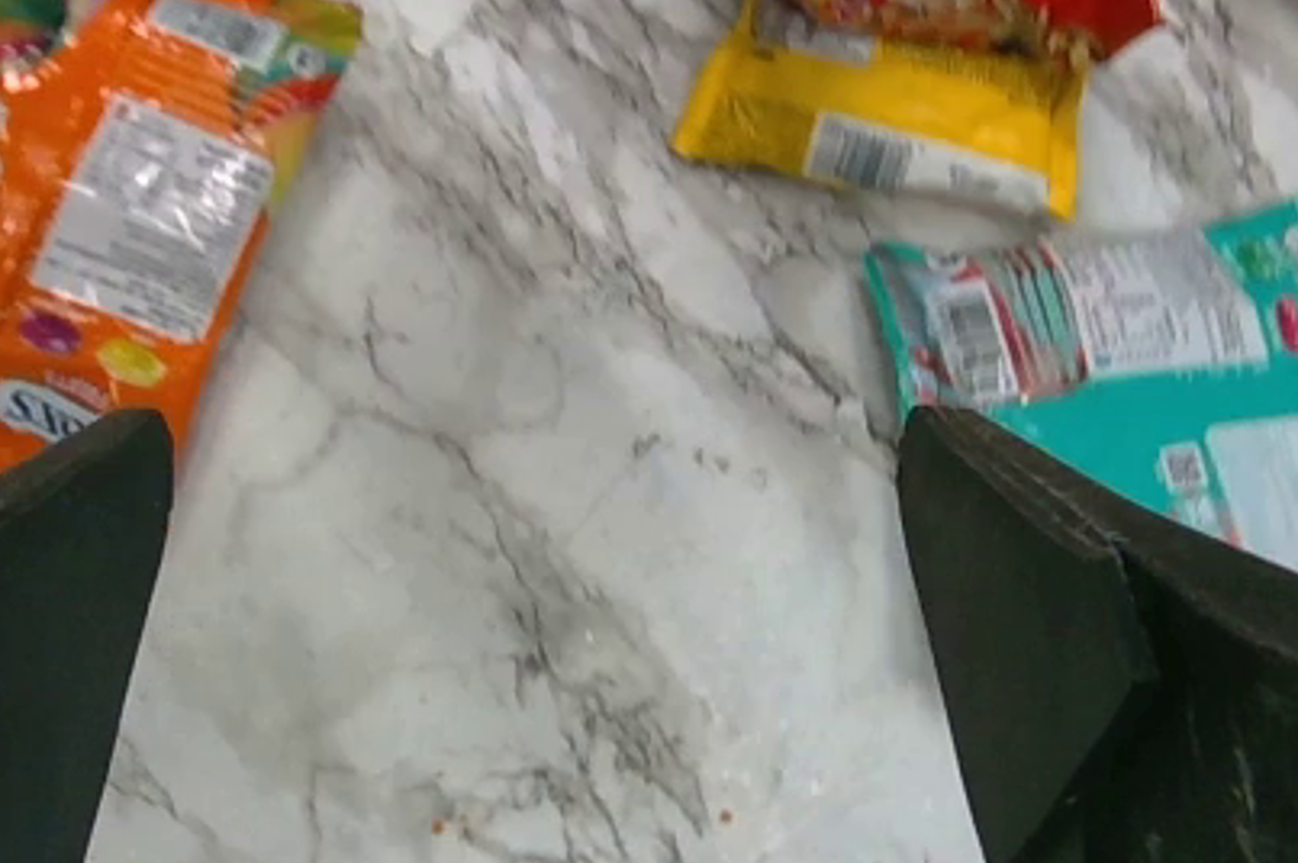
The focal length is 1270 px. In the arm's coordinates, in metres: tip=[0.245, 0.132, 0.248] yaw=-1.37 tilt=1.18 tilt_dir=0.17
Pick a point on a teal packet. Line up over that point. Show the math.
Teal packet: at (1225, 371)
Where the gripper would land: (498, 574)
Error right in the picture ≈ 0.212 m
Error up in the picture ≈ 0.055 m
Picture right, in the arm's axes = (cos(yaw), sin(yaw)) = (cos(-1.37), sin(-1.37)) = (0.199, -0.980)
Picture up, in the arm's axes = (-sin(yaw), cos(yaw)) = (0.980, 0.199)
Move = error right * picture right + error up * picture up = 0.212 * (0.199, -0.980) + 0.055 * (0.980, 0.199) = (0.096, -0.197) m
Target = tip + move = (0.245, 0.132) + (0.096, -0.197) = (0.341, -0.065) m
Length of the move = sqrt(0.096^2 + (-0.197)^2) = 0.219 m
Lined up before the move (within 0.02 m)? 0.219 >= 0.02, so no
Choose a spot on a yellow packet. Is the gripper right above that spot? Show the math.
Yellow packet: at (839, 107)
Where the gripper would land: (498, 574)
Error right in the picture ≈ 0.101 m
Error up in the picture ≈ 0.138 m
Picture right, in the arm's axes = (cos(yaw), sin(yaw)) = (cos(-1.37), sin(-1.37)) = (0.199, -0.980)
Picture up, in the arm's axes = (-sin(yaw), cos(yaw)) = (0.980, 0.199)
Move = error right * picture right + error up * picture up = 0.101 * (0.199, -0.980) + 0.138 * (0.980, 0.199) = (0.155, -0.072) m
Target = tip + move = (0.245, 0.132) + (0.155, -0.072) = (0.400, 0.060) m
Length of the move = sqrt(0.155^2 + (-0.072)^2) = 0.171 m
Lined up (within 0.02 m)? 0.171 >= 0.02, so no
